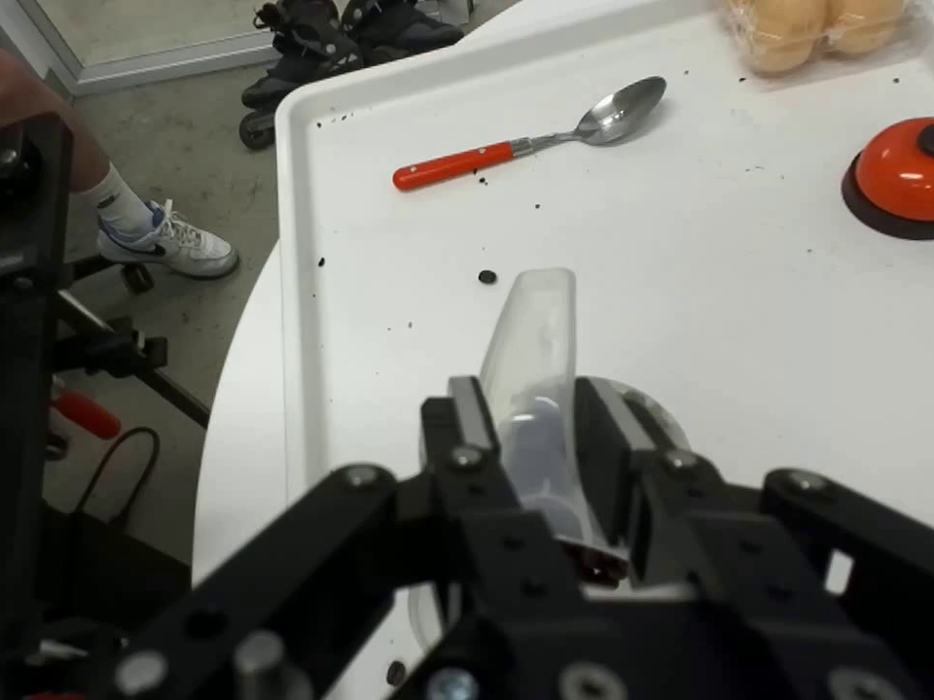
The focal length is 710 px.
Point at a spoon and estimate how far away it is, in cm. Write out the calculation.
Location: (524, 146)
Edge pixels: (411, 191), (661, 99)
Span in pixels = sqrt((661 - 411)^2 + (191 - 99)^2) = 266 px
Physical span: about 17.8 cm
Distance from the camera = focal length * physical span / span in pixels = 710 * 17.8 / 266 = 47.5 cm
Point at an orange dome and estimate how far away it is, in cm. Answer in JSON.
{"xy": [925, 175], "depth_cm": 38.5}
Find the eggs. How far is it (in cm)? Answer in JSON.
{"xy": [784, 34], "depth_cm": 45.8}
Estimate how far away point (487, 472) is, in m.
0.126
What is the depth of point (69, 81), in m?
1.947
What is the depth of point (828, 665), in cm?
7.5
